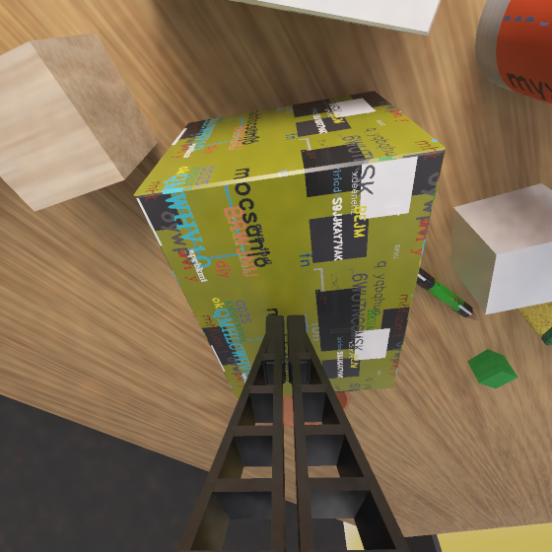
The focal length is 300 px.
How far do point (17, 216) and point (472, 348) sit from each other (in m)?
0.340

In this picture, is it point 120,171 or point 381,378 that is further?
point 381,378

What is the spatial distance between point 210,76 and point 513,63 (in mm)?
111

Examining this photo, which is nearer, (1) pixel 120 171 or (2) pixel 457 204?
(1) pixel 120 171

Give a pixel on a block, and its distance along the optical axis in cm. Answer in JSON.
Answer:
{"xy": [505, 248], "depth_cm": 13.4}

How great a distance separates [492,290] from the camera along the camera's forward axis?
0.148 metres

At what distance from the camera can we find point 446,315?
0.227 meters

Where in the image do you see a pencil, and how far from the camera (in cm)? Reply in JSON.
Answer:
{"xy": [445, 295], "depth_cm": 19.9}

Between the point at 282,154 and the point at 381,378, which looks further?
the point at 381,378

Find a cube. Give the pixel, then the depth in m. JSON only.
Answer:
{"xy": [66, 120], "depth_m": 0.097}

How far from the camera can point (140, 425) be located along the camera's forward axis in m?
0.357

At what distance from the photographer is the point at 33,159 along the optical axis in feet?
0.345

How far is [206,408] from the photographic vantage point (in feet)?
1.078

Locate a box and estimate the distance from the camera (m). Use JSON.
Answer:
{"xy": [300, 230], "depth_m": 0.090}

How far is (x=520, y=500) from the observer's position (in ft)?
1.994

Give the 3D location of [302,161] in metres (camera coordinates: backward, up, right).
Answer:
(-0.082, 0.032, 0.007)

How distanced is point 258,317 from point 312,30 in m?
0.113

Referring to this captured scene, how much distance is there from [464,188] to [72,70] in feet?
0.587

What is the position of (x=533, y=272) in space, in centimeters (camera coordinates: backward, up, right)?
(-14.1, 0.2, 12.2)

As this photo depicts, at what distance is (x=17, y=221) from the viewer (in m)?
0.171

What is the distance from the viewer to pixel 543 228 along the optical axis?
136mm
